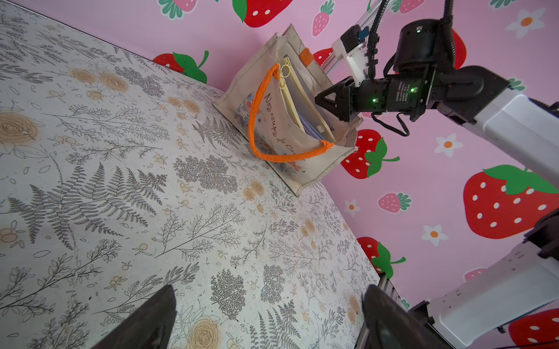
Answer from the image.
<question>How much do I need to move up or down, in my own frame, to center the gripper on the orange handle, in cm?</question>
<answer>About 9.4 centimeters up.</answer>
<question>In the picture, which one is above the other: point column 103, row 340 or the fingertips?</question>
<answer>The fingertips appear above point column 103, row 340 in the picture.</answer>
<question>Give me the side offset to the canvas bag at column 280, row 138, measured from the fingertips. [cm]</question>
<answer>1.7 centimeters right.</answer>
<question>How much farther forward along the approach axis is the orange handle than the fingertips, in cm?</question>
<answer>The orange handle: 35.9 centimeters.</answer>
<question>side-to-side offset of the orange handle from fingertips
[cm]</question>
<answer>My estimate is 0.3 centimeters right.</answer>
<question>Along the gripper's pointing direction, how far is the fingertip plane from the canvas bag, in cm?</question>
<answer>37.4 centimeters from the fingertips.</answer>
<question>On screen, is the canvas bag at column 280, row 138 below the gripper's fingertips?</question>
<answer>No.</answer>
